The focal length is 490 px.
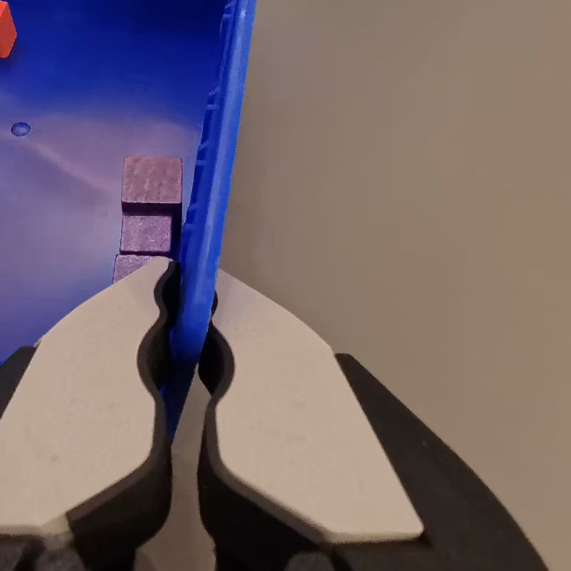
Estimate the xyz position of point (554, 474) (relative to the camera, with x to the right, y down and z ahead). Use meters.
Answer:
(0.094, 0.071, 0.205)

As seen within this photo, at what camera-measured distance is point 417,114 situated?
0.947 ft

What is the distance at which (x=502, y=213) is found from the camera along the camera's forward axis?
0.870ft

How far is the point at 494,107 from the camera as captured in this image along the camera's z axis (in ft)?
0.995

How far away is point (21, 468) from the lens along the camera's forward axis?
64 millimetres

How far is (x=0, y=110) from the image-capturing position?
0.733 feet

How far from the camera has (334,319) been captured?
0.216 metres

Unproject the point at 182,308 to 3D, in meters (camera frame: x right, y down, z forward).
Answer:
(-0.025, 0.006, 0.108)

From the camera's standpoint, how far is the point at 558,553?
0.625 ft

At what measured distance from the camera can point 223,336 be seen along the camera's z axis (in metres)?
0.098

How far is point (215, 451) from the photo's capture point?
7.3 centimetres

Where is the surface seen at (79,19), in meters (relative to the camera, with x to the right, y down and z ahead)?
(-0.120, -0.151, 0.264)
